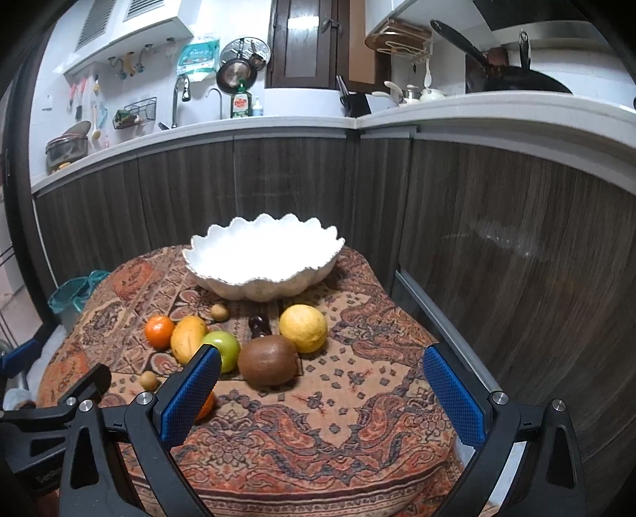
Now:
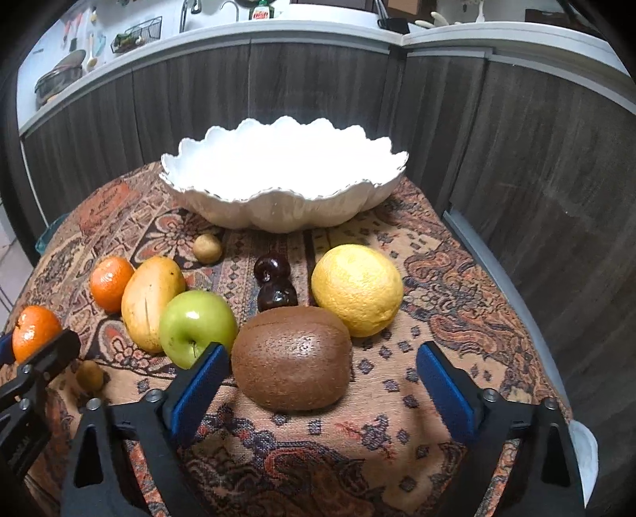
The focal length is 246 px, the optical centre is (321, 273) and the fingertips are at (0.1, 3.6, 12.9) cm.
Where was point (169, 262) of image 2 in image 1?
[198, 318]
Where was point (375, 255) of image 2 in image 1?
[310, 308]
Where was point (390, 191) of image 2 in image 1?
[331, 268]
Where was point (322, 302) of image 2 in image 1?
[283, 335]
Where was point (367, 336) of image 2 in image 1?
[309, 352]
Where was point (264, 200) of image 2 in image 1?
[252, 284]
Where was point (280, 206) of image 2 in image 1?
[260, 287]
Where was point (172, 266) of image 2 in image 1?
[201, 321]
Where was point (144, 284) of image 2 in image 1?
[186, 330]
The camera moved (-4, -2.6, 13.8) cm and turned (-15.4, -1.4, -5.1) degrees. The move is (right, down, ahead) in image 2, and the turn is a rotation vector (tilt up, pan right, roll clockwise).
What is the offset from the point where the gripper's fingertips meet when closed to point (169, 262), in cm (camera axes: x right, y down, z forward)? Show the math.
Same point in image 1: (198, 318)
Lens distortion: large, but it mostly cancels out here
Corrected for the turn = (198, 318) rotated by (15.4, 1.4, 5.1) degrees = (206, 241)
Parallax in x = 206 - 169 = 37 px
Pixels from centre = 206 - 321 = -115 px
Depth = (focal length * move right - pixels from centre * move ahead) / parallax = (246 * (-4) - (-115) * 13.8) / 37 = (-984 - (-1587)) / 37 = 603 / 37 = 16.3 cm
Right of the camera ≈ -11.7 cm
Down from the camera ≈ -0.9 cm
From the fingertips = (right, down, depth) - fingertips = (-11.7, -0.9, 16.3) - (0.1, 3.6, 12.9) = (-11.8, -4.5, 3.4) cm
Between the fingers? no
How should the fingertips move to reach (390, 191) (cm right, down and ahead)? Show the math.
Same point in image 1: (331, 268)
Lens distortion: too large to triangulate
Estimated depth ≈ 22.0 cm
Right of the camera ≈ 6.6 cm
Down from the camera ≈ -7.9 cm
From the fingertips = (right, down, depth) - fingertips = (6.6, -7.9, 22.0) - (0.1, 3.6, 12.9) = (6.5, -11.5, 9.1) cm
Between the fingers? no
